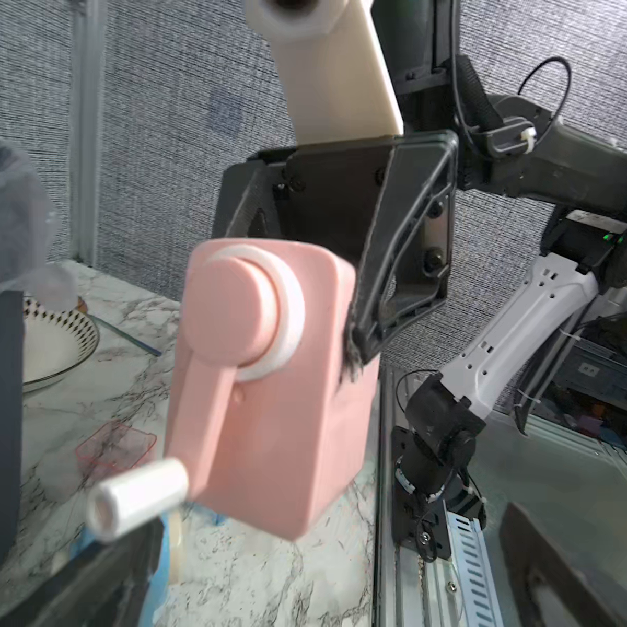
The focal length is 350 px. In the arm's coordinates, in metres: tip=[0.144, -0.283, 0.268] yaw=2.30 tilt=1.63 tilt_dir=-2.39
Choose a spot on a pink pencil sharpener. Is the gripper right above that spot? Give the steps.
Pink pencil sharpener: pixel (271, 390)
Spot straight below the gripper: (324, 518)
Gap right in the picture ≈ -0.022 m
Gap up in the picture ≈ 0.012 m
Picture right, in the arm's axes = (cos(yaw), sin(yaw)) = (cos(2.30), sin(2.30)) = (-0.666, 0.746)
Picture up, in the arm's axes = (-sin(yaw), cos(yaw)) = (-0.746, -0.666)
Move = gap right * picture right + gap up * picture up = -0.022 * (-0.666, 0.746) + 0.012 * (-0.746, -0.666) = (0.006, -0.024) m
Goal = tip + move = (0.144, -0.283) + (0.006, -0.024) = (0.150, -0.307) m
Distance to move = sqrt(0.006^2 + (-0.024)^2) = 0.025 m
Lined up (within 0.02 m)? 0.025 >= 0.02, so no
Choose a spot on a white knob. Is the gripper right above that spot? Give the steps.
White knob: pixel (136, 500)
Spot straight below the gripper: (324, 518)
Gap right in the picture ≈ -0.045 m
Gap up in the picture ≈ -0.014 m, after correcting for the viewing angle (in raw pixels, the point is above the landing spot)
Picture right, in the arm's axes = (cos(yaw), sin(yaw)) = (cos(2.30), sin(2.30)) = (-0.666, 0.746)
Picture up, in the arm's axes = (-sin(yaw), cos(yaw)) = (-0.746, -0.666)
Move = gap right * picture right + gap up * picture up = -0.045 * (-0.666, 0.746) + (-0.014) * (-0.746, -0.666) = (0.040, -0.024) m
Goal = tip + move = (0.144, -0.283) + (0.040, -0.024) = (0.184, -0.307) m
Distance to move = sqrt(0.040^2 + (-0.024)^2) = 0.047 m
Lined up (within 0.02 m)? 0.047 >= 0.02, so no
